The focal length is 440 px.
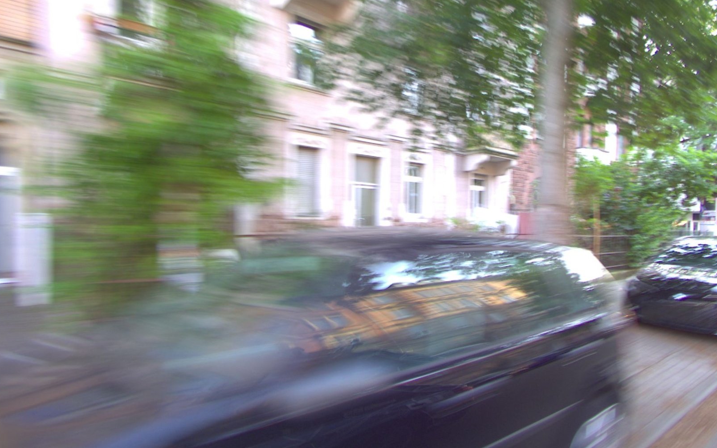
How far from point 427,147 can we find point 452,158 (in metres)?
1.48

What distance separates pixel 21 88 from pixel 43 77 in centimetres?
15

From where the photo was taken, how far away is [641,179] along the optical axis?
14.2 m

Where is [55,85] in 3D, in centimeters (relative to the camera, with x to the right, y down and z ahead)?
(-218, -96, 328)

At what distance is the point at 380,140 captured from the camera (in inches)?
560

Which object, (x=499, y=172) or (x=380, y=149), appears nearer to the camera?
(x=380, y=149)

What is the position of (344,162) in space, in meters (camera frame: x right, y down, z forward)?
(-0.39, -1.78, 13.43)

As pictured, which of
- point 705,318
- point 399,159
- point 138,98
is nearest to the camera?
point 138,98

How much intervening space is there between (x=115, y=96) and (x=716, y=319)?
7588 millimetres

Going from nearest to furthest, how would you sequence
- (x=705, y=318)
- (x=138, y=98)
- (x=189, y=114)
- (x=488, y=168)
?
1. (x=138, y=98)
2. (x=189, y=114)
3. (x=705, y=318)
4. (x=488, y=168)

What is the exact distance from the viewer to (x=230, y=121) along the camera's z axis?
4.66 meters

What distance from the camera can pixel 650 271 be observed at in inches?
257

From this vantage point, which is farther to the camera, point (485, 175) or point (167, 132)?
point (485, 175)

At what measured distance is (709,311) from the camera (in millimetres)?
5772

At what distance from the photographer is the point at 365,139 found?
1385 cm

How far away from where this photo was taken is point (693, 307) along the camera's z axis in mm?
5815

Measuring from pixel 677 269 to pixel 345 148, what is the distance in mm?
9145

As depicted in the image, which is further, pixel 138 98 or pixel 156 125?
pixel 156 125

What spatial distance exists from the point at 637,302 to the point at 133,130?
276 inches

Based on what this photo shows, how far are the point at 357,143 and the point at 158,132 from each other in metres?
9.39

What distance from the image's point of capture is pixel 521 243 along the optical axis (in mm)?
2337

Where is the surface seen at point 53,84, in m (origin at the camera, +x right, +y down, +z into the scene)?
(-2.34, -1.03, 3.50)

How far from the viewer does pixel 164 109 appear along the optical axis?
4743 mm
